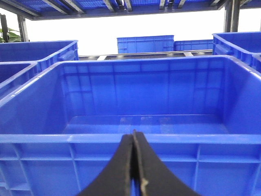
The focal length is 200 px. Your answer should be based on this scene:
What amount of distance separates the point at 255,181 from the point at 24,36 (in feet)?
7.656

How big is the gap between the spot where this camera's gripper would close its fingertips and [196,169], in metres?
0.136

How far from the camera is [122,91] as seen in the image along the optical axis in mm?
529

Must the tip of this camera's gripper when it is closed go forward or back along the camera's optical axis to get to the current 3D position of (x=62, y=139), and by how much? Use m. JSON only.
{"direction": "forward", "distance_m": 0.100}

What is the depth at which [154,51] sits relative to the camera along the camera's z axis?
5.061 feet

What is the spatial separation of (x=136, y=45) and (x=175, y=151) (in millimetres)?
1390

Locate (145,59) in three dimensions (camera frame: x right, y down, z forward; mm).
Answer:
(40, -83, 494)

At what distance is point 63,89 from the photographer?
521mm

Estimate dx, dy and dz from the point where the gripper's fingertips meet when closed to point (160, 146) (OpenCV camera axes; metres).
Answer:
(0.030, 0.025, 0.099)

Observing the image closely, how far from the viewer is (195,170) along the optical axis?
0.731 ft

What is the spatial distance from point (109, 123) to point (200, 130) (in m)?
0.227

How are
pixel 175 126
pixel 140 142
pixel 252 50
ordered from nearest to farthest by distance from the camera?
pixel 140 142 < pixel 175 126 < pixel 252 50

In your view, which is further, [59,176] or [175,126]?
[175,126]

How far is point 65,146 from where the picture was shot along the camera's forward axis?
0.224 metres

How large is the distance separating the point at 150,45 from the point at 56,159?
1400 millimetres

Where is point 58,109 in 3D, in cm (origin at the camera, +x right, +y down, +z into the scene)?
(-17.2, 3.9, 49.0)

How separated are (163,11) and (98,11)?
66.3 cm

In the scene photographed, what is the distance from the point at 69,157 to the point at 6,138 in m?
0.071

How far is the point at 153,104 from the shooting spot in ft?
1.766

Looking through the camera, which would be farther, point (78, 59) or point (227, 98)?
point (78, 59)

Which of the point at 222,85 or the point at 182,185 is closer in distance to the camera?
the point at 182,185

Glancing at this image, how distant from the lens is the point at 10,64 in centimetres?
52.6

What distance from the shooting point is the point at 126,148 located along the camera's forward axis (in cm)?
9.3

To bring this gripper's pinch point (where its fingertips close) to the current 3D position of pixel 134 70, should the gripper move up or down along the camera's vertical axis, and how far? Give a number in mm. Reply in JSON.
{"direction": "up", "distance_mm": 90}

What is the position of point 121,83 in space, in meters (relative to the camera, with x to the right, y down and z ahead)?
(-0.021, -0.027, 0.519)

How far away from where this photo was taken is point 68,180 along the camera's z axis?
0.246 metres

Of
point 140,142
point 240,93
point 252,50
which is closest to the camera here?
point 140,142
